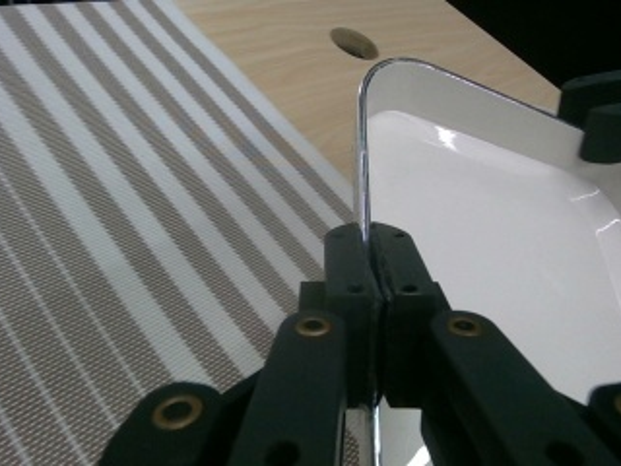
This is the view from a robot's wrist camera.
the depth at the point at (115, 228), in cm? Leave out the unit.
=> 19.8
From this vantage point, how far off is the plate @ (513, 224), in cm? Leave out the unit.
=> 16.8
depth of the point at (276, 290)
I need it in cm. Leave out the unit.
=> 20.7
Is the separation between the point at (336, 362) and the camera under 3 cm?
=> nope
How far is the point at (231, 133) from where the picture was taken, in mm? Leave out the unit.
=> 262
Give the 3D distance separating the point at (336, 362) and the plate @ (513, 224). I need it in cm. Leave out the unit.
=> 13.4
